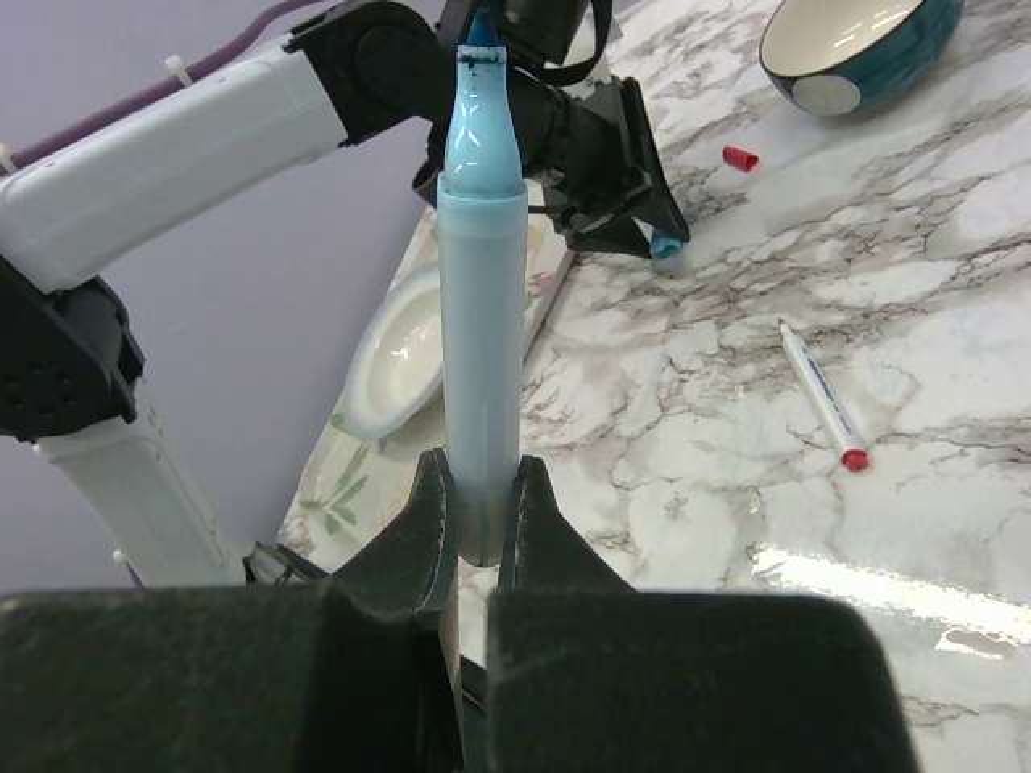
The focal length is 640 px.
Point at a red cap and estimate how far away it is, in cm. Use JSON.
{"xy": [735, 157], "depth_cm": 48.4}
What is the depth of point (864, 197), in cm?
39.3
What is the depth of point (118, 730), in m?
0.030
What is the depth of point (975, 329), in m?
0.312
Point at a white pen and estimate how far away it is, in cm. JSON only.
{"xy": [849, 446], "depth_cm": 32.4}
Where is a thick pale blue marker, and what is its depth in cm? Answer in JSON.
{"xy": [480, 189], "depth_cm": 9.0}
